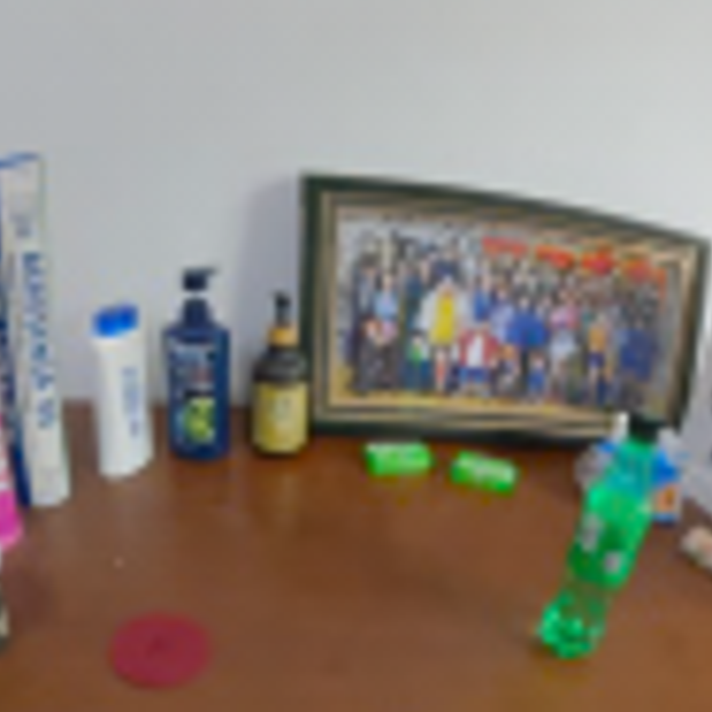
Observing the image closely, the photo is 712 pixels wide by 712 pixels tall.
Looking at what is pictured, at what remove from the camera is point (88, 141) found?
2.757ft

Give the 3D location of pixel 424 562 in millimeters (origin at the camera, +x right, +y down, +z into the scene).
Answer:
(77, 215, 689)

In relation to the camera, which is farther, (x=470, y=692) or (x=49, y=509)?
(x=49, y=509)

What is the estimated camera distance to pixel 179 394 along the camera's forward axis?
798mm

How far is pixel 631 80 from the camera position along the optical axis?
2.917 ft

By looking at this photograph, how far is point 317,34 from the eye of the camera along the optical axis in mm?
831

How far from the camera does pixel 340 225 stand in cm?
87.7

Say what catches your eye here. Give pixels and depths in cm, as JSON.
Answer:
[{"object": "table", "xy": [264, 692], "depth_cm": 49.7}]

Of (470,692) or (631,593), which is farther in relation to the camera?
(631,593)

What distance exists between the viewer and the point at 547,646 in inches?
22.94

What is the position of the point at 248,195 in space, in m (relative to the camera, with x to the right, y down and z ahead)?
(-0.138, -0.225, 0.897)

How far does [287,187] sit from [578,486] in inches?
22.14

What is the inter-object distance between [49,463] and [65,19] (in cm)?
60.5

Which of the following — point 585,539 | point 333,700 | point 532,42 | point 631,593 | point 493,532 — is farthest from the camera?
point 532,42

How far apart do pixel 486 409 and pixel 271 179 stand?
0.435 metres

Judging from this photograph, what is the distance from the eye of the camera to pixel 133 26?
79.4 cm

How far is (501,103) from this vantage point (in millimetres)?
889

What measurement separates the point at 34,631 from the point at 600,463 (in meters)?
0.687
